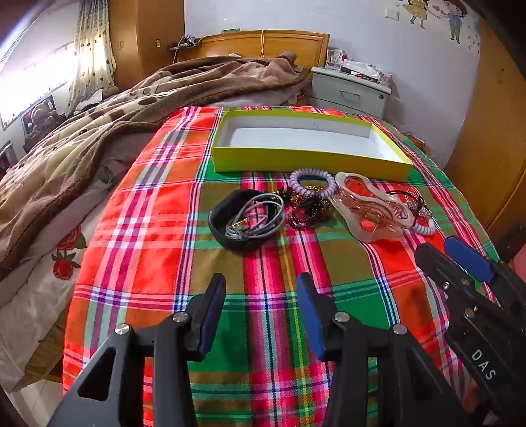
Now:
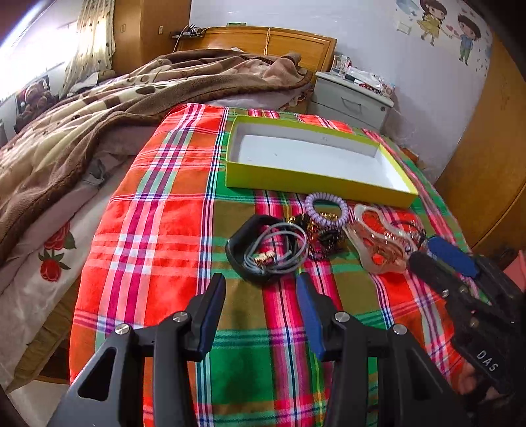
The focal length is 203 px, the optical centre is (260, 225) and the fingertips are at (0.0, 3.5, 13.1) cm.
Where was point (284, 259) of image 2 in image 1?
[261, 224]
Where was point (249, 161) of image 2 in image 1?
[235, 146]
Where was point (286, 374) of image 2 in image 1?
[262, 344]
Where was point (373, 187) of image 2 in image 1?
[362, 158]
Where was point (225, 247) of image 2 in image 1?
[208, 220]
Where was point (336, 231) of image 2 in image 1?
[318, 198]
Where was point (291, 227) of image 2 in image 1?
[271, 196]
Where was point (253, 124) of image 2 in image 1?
[244, 117]
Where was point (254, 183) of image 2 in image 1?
[241, 165]
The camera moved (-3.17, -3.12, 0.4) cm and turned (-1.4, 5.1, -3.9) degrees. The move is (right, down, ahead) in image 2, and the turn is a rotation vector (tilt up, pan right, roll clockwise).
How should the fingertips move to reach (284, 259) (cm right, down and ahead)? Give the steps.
Match in image 1: (261, 224)
Lens distortion: small
With the camera's turn undone = (261, 224) rotated by (1.4, -5.1, 3.9) degrees = (243, 218)
Disparity in x = 243 - 284 = -41 px
Pixels from centre = 243 - 260 = -17 px
Depth = (focal length * move right - pixels from centre * move ahead) / disparity = (203 * (-3.17) - (-17) * 0.4) / (-41) = (-643.51 - (-6.8)) / (-41) = -636.71 / (-41) = 15.5 cm
Right of the camera = (x - centre x) * depth / focal length = (284 - 260) * 15.5 / 203 = 1.8 cm
Down from the camera = (y - centre y) * depth / focal length = (259 - 225) * 15.5 / 203 = 2.6 cm
From the fingertips = (right, down, depth) - fingertips = (1.8, 2.6, 15.5) - (0.0, 3.5, 13.1) = (1.8, -0.9, 2.4) cm
Would the fingertips close on that exact spot? no
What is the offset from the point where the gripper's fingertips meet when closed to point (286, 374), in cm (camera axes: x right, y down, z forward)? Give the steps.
Match in image 1: (262, 344)
Lens distortion: too large to triangulate
Depth: about 11.3 cm
Right of the camera: about 1.8 cm
Down from the camera: about 10.4 cm
From the fingertips = (right, down, depth) - fingertips = (1.8, 10.4, 11.3) - (0.0, 3.5, 13.1) = (1.8, 6.9, -1.8) cm
Would the fingertips close on that exact spot? no
